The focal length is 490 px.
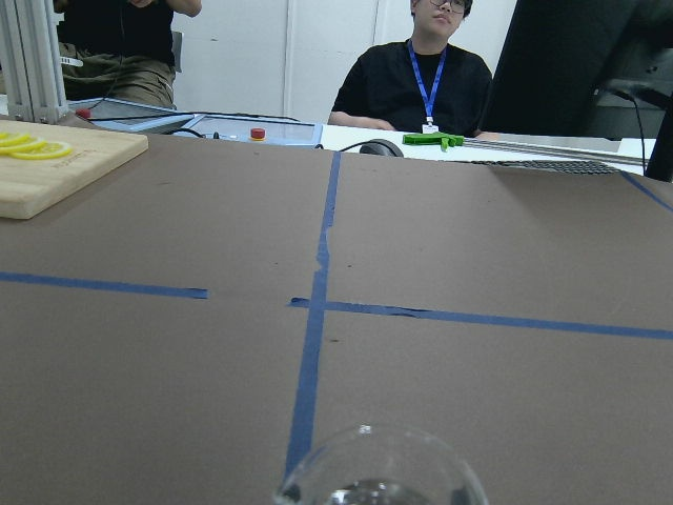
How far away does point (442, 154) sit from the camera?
1156 mm

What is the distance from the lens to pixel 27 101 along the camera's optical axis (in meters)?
0.623

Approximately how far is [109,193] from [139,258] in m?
0.141

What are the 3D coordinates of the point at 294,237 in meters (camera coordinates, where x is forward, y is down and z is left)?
(0.411, -0.012, 0.036)

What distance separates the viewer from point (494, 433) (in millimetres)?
230

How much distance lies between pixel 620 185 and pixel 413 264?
424 mm

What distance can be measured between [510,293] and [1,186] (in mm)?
416

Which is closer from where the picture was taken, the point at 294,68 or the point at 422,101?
the point at 422,101

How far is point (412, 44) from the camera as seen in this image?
1.600 meters

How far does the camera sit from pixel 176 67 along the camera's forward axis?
1755 mm

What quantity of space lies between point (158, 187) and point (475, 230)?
31.4 cm

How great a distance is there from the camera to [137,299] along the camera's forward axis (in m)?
0.305

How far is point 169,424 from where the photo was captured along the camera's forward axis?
0.218 metres

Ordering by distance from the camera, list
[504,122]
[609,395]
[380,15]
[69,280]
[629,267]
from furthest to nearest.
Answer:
[380,15], [504,122], [629,267], [69,280], [609,395]

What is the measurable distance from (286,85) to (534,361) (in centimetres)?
239.0

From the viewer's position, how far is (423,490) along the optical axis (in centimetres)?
19.5

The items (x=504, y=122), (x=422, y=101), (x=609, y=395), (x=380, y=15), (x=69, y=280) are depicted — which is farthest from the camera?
(x=380, y=15)

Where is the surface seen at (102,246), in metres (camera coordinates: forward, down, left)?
(0.363, -0.003, 0.176)

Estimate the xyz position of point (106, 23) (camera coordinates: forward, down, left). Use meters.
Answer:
(1.540, -0.722, 0.734)

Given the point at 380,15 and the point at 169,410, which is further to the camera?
the point at 380,15

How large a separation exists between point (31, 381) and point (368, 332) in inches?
7.01

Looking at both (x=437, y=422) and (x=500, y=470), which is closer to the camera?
(x=500, y=470)

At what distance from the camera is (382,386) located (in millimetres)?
253
